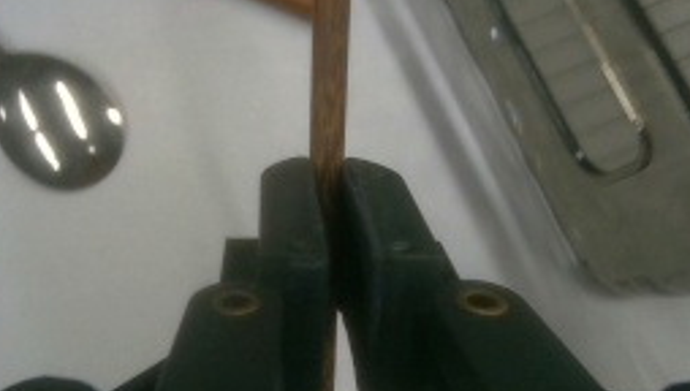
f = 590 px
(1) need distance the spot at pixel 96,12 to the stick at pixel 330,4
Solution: About 14.6 cm.
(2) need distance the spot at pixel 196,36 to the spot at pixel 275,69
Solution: About 3.0 cm.
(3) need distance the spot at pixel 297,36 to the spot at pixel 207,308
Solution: About 14.7 cm.
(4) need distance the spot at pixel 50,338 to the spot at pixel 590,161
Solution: About 16.2 cm.
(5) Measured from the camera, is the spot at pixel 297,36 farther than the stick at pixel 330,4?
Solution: Yes.
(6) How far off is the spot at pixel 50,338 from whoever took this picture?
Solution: About 17.3 cm.
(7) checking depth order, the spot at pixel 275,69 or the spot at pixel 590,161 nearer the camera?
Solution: The spot at pixel 590,161.
